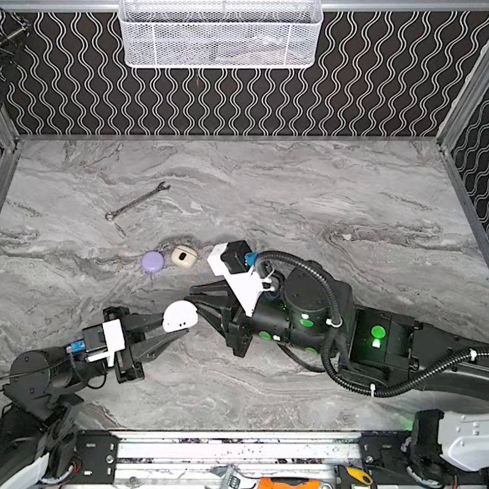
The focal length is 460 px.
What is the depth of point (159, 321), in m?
0.617
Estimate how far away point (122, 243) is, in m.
1.030
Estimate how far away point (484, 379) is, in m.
0.465
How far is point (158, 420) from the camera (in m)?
0.801
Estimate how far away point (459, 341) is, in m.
0.493
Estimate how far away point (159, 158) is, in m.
1.191
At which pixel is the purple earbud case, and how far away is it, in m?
(152, 261), 0.980 m
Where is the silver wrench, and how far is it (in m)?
(108, 216), 1.069 m
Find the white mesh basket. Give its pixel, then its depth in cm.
(231, 29), 103.6 cm
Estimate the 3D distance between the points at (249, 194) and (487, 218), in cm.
57.1
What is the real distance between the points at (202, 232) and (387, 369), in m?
0.598
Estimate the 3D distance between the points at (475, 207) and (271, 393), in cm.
71.9
